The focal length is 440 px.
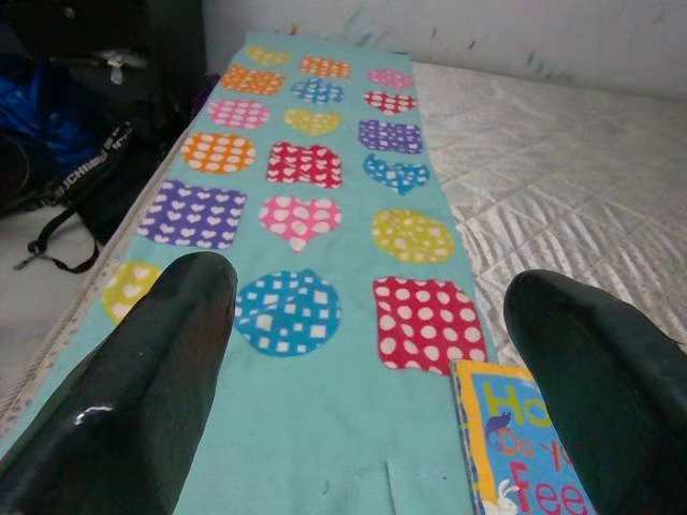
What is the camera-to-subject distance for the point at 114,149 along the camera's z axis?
1078 mm

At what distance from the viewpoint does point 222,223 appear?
0.617 meters

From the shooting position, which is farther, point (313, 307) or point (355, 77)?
point (355, 77)

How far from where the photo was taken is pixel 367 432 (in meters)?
0.417

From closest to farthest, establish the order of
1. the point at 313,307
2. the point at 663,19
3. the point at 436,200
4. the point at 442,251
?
the point at 313,307, the point at 442,251, the point at 436,200, the point at 663,19

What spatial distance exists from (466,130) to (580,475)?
3.187 feet

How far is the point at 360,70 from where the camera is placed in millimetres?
1124

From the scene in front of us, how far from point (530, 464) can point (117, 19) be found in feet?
3.597

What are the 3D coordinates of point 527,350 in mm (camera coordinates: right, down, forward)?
(39, 20, 94)

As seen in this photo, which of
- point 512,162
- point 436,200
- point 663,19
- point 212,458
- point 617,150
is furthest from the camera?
point 663,19

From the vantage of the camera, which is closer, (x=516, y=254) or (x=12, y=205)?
(x=516, y=254)

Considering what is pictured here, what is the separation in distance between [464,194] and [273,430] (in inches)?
20.84

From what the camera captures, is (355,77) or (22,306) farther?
(355,77)

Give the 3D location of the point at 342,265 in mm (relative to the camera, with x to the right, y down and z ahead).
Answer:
(-7, 11, 588)

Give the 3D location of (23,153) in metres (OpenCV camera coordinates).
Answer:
(-0.807, -0.256, 1.084)

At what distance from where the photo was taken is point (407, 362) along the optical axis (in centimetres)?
48.4

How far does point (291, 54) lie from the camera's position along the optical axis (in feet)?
3.703

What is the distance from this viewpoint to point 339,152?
0.811m

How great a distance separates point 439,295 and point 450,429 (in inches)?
7.29

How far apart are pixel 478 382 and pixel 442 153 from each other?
1.721ft

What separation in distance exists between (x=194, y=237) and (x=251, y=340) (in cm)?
19.0

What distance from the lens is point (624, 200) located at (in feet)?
2.714

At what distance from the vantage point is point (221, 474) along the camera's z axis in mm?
370
